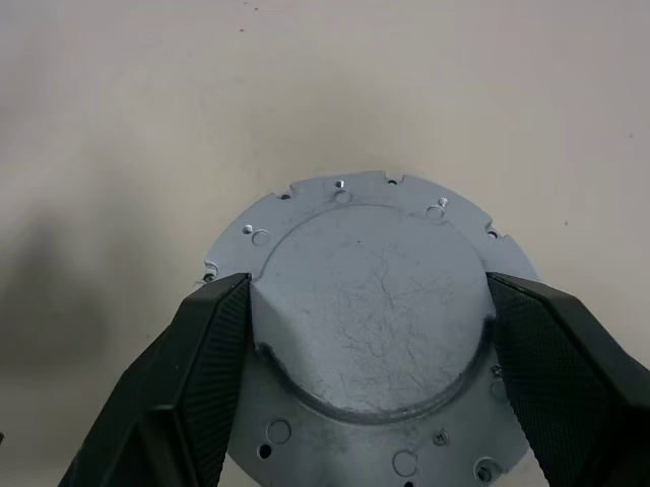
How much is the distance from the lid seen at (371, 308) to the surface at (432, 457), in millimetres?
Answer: 32 millimetres
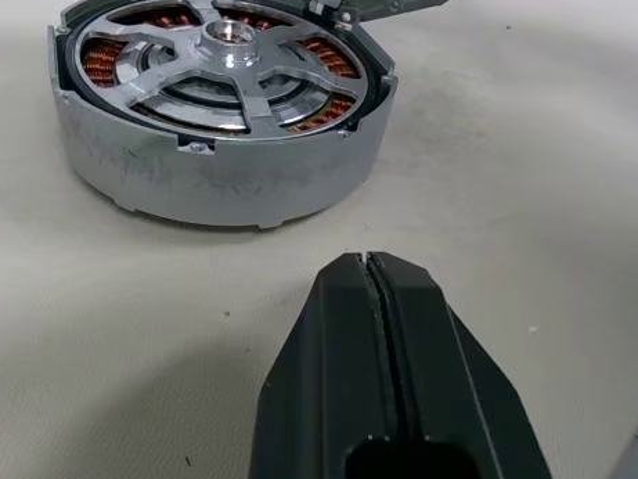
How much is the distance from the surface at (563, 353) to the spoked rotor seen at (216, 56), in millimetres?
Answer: 116 millimetres
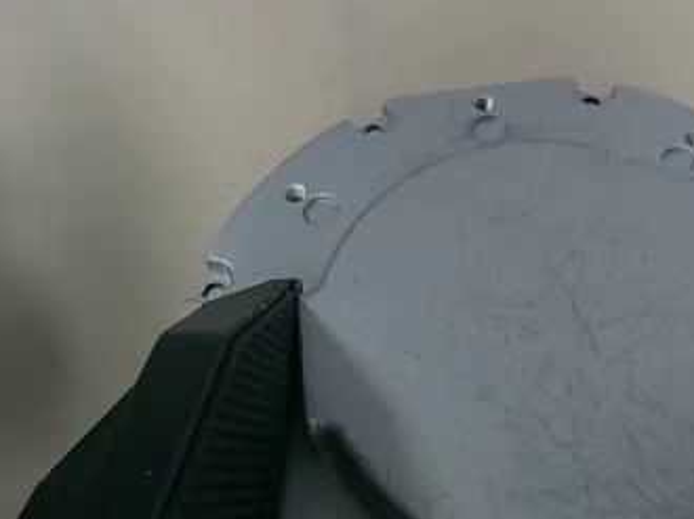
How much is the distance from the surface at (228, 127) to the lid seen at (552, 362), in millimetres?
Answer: 98 millimetres
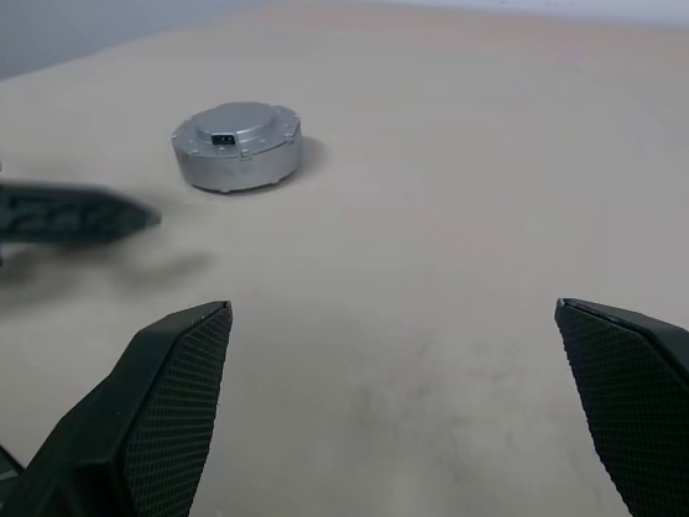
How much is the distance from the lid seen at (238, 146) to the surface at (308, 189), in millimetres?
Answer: 54 millimetres
